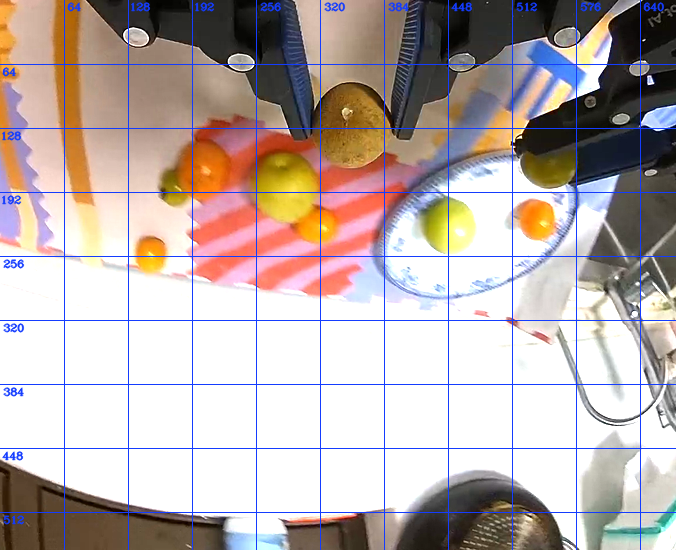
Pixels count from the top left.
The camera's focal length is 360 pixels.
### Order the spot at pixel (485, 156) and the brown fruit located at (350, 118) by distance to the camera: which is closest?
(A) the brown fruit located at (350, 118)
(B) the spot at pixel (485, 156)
A

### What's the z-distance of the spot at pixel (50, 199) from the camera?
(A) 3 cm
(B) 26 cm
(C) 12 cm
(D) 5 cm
B

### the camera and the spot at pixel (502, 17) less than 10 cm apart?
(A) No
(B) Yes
B

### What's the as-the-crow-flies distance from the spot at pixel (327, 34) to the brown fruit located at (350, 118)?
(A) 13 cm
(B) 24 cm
A

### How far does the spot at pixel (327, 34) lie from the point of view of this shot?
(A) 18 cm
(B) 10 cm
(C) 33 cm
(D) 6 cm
A

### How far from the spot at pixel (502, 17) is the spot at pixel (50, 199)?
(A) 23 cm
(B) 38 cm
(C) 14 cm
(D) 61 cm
B

